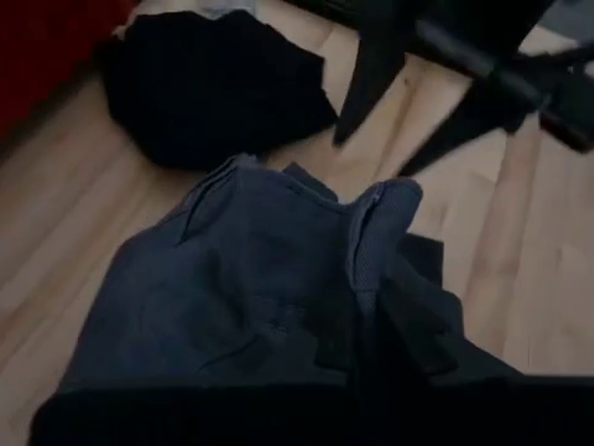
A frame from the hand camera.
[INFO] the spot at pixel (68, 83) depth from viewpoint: 48.5cm
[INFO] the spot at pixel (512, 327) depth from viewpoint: 38.8cm
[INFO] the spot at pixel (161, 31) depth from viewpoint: 44.0cm
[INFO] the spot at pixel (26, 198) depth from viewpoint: 41.3cm
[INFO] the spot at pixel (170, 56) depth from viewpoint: 43.2cm
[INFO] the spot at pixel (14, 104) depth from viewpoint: 39.8cm
